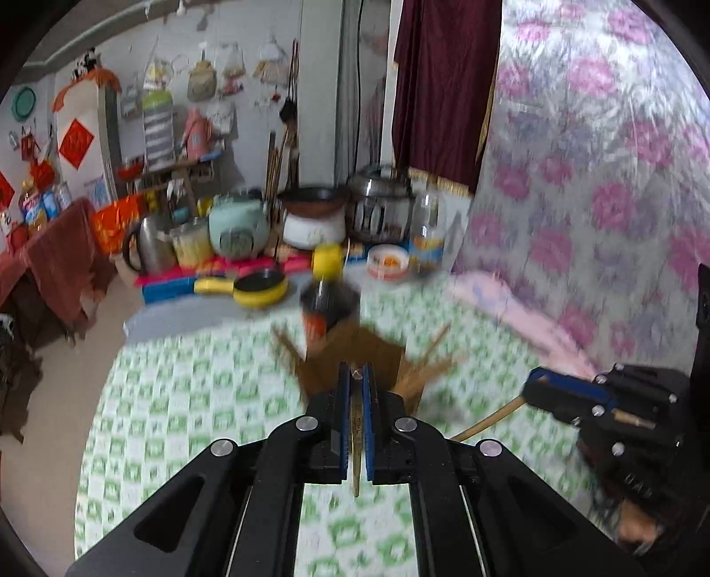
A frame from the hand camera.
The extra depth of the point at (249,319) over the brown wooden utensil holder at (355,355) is 30.7 cm.
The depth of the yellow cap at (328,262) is 30.3 cm.
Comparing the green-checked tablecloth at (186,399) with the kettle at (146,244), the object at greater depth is the kettle.
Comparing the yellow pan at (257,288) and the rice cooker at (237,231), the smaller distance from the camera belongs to the yellow pan.
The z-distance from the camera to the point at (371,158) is 209.2 cm.
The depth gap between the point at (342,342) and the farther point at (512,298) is 28.4 cm.
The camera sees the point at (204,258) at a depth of 86.7 cm.
